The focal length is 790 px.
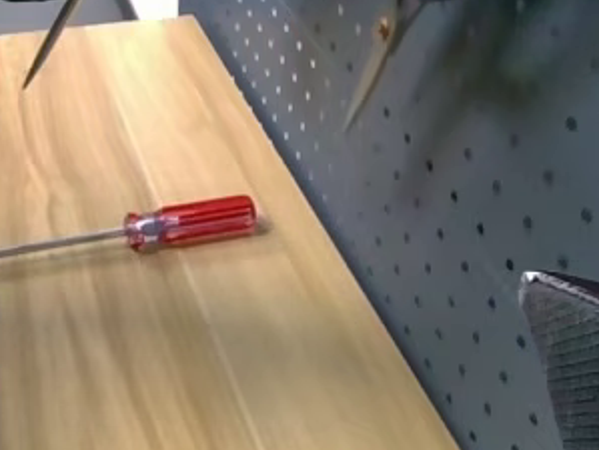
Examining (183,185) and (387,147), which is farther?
(183,185)

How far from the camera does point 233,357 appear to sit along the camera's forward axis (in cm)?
43.5

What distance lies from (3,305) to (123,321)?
2.83 inches

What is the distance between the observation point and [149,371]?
41.9cm

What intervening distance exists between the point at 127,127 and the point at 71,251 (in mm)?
136

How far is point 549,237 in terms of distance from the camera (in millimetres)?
320

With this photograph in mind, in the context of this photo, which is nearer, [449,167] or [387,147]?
[449,167]

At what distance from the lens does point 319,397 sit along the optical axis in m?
0.423

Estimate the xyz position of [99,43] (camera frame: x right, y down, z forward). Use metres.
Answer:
(-0.172, -0.157, 0.669)

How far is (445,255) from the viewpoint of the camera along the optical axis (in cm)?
40.1

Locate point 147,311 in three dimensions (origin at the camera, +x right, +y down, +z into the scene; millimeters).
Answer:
(-89, 50, 452)

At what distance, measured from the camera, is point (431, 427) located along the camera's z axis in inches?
16.50

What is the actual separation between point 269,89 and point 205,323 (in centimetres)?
22.1

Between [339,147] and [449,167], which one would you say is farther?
[339,147]

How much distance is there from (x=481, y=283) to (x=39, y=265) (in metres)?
0.259

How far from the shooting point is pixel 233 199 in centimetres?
51.1

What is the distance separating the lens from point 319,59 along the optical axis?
0.503 m
